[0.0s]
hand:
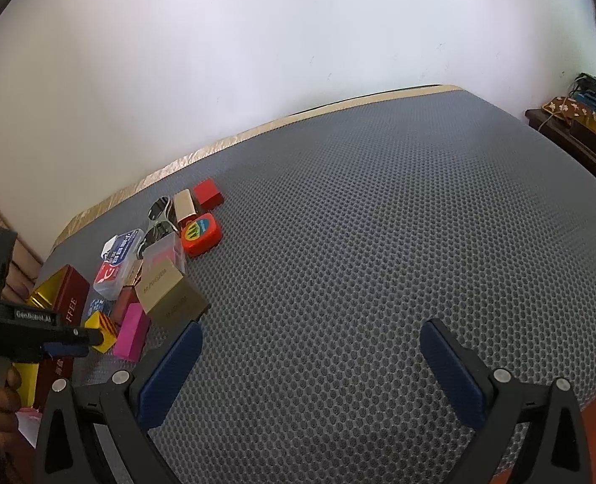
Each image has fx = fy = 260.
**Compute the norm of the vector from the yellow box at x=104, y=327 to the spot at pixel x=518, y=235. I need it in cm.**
Roughly 41.4 cm

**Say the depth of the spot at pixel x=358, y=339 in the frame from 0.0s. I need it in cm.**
Roughly 16.8 cm

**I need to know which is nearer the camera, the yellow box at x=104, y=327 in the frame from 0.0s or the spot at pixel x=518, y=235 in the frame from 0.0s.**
The spot at pixel x=518, y=235 in the frame from 0.0s

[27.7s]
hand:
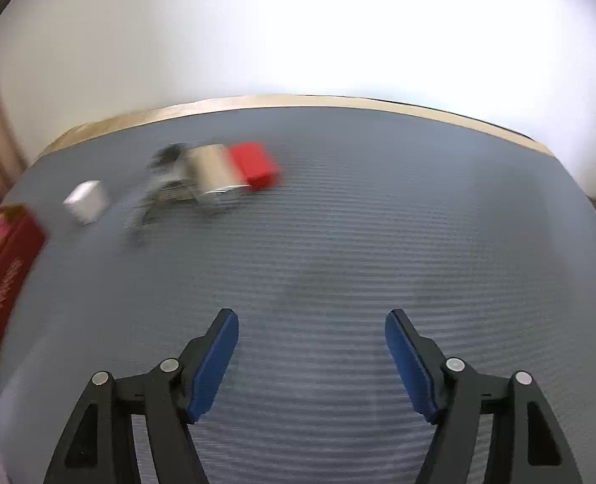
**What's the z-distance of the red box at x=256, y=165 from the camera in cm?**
Roughly 18.9 cm

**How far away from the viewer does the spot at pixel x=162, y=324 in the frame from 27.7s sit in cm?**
Roughly 13.0 cm

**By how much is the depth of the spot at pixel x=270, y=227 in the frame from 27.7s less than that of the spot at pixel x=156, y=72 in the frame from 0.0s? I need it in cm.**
20.0 cm

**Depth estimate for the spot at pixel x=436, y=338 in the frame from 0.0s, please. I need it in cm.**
Roughly 8.8 cm

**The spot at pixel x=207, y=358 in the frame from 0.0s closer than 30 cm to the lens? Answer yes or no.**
Yes

